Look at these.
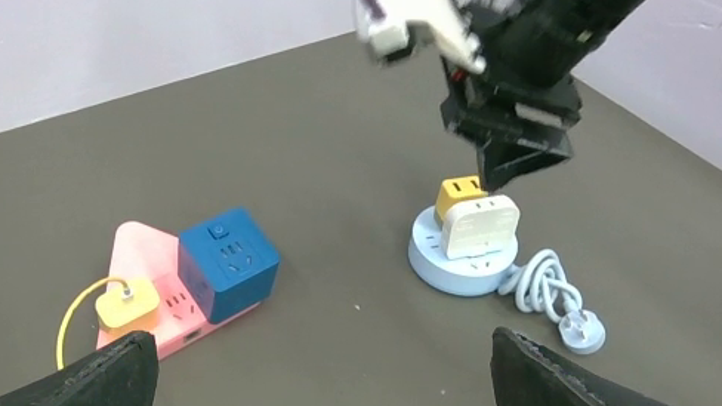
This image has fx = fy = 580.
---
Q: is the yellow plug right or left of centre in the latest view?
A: left
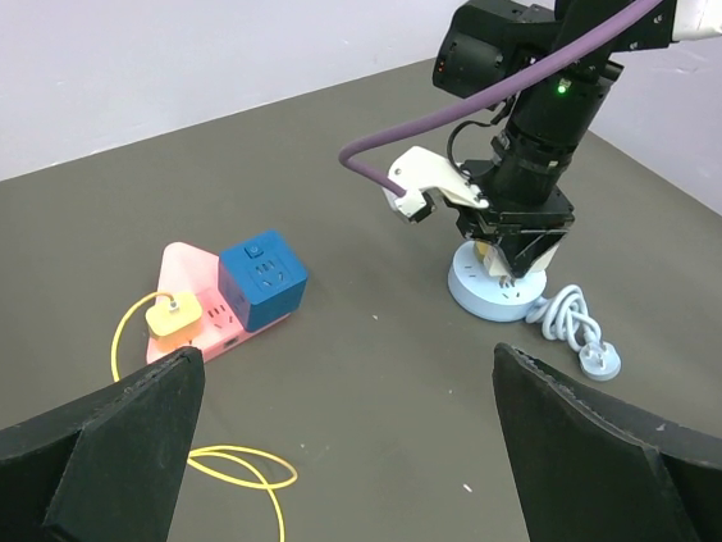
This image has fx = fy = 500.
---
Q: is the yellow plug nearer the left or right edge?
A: left
